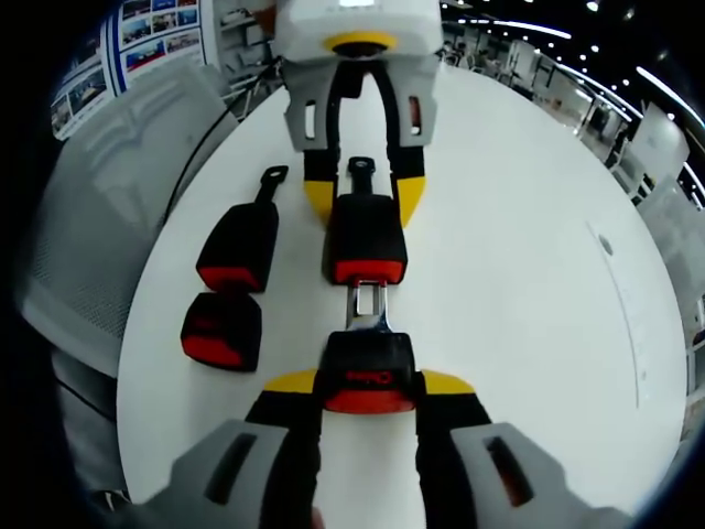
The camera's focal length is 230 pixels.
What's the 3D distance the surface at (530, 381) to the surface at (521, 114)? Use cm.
85.1 centimeters
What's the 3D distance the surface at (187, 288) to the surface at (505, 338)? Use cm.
25.5 centimeters
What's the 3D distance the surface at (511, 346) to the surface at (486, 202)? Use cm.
15.7 centimeters
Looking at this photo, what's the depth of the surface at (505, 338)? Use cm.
14.5 centimeters
